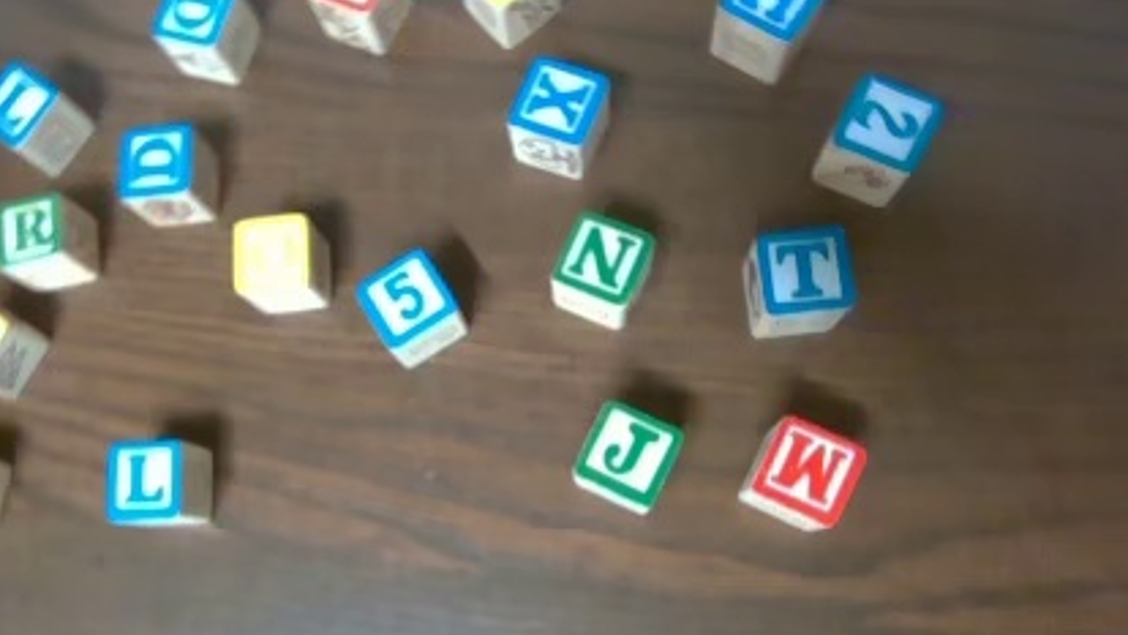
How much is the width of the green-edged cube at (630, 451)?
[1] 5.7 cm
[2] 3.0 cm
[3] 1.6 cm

[2] 3.0 cm

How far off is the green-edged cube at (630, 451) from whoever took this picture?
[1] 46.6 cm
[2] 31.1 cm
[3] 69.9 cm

[2] 31.1 cm

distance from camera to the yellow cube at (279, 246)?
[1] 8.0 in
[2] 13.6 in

[2] 13.6 in

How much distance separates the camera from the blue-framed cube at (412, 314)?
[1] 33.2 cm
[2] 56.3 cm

[1] 33.2 cm

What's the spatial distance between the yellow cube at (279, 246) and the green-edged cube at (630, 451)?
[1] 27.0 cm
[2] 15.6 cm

[2] 15.6 cm

